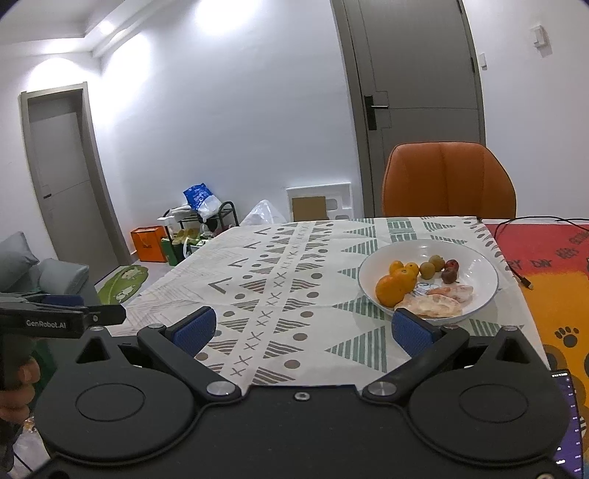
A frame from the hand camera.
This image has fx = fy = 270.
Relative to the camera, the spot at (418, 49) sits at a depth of 1.32 m.
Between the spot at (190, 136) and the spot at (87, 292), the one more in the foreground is the spot at (87, 292).
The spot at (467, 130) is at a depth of 1.46 m.
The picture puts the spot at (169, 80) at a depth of 1.80 m.
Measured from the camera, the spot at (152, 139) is 2.08 m away.
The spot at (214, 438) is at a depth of 0.04 m.
